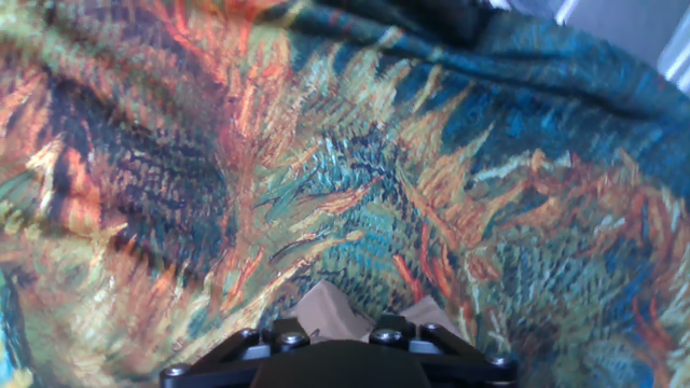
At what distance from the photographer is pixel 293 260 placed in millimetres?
419

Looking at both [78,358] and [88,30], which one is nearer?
[88,30]

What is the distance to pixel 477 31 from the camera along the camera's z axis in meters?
0.403

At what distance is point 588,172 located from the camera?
464 millimetres

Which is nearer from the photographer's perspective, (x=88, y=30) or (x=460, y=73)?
(x=88, y=30)

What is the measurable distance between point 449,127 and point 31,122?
0.335m

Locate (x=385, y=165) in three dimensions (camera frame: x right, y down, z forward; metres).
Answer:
(0.033, -0.021, 0.426)

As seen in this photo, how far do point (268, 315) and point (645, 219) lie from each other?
0.374 m

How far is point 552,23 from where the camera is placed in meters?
0.423

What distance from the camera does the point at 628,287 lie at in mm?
486

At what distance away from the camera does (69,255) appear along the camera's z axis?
0.384m

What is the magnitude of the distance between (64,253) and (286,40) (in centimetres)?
24.3

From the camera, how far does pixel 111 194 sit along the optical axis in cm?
38.3

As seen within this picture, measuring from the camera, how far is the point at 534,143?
45.0 centimetres

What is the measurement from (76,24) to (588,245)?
1.578 ft

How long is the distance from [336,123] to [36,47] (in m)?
0.231

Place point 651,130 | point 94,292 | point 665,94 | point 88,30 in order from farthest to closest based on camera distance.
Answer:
point 651,130
point 665,94
point 94,292
point 88,30

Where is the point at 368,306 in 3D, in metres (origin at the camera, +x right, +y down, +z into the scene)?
(0.018, 0.105, 0.437)

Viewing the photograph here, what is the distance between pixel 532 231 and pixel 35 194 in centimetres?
42.0

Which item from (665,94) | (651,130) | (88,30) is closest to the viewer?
(88,30)

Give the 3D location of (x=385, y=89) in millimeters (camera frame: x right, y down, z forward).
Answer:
(32, -86, 419)

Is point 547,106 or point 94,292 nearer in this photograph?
point 94,292

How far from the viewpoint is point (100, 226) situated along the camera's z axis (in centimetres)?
37.9
